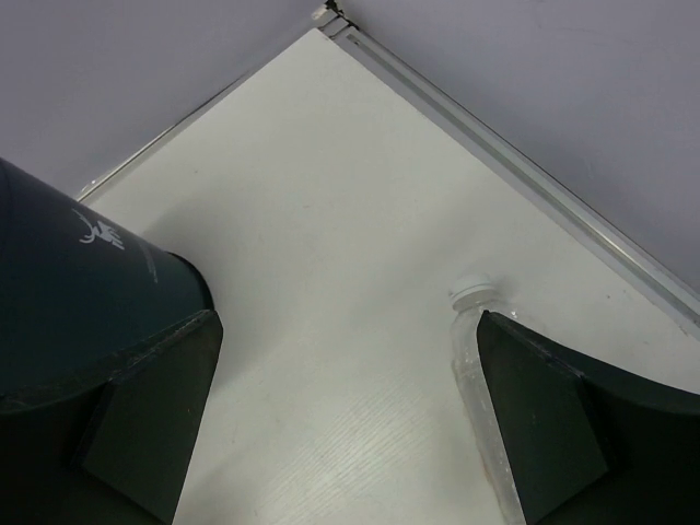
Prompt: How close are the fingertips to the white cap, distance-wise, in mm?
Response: about 241 millimeters

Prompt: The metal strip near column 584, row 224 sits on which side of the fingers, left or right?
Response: right

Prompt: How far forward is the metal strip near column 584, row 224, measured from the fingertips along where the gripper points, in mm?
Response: about 228 millimeters

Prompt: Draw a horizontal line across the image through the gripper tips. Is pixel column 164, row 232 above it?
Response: yes

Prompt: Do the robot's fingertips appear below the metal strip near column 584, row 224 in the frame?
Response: yes

